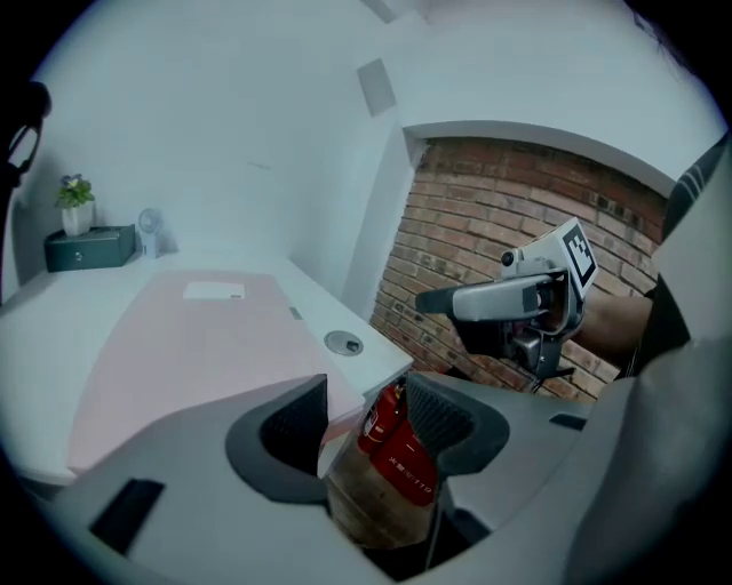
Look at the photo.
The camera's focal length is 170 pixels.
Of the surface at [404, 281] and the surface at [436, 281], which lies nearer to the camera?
surface at [436, 281]
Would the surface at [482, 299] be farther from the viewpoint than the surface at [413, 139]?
No.
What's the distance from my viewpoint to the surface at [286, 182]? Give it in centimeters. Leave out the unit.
50.7
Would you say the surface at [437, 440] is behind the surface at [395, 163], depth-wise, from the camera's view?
No.
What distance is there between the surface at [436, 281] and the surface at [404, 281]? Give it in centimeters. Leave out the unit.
14.2
